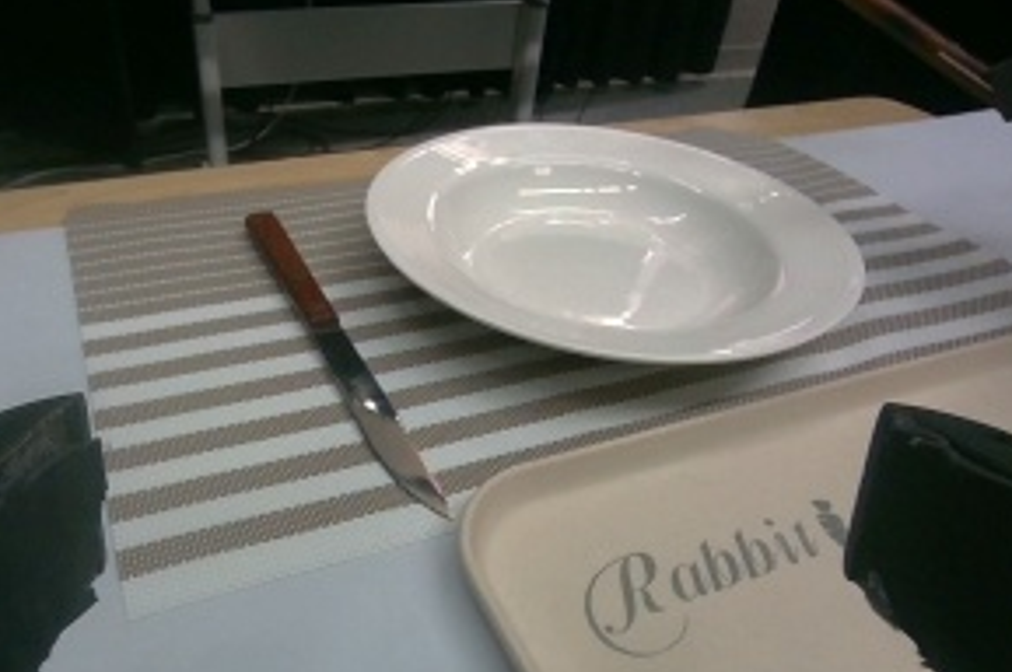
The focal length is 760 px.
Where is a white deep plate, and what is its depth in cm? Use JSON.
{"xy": [611, 243], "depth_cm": 37.7}
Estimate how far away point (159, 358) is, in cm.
30.2
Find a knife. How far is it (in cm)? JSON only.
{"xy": [369, 407], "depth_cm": 28.1}
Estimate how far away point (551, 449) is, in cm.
27.3
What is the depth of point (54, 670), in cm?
20.0
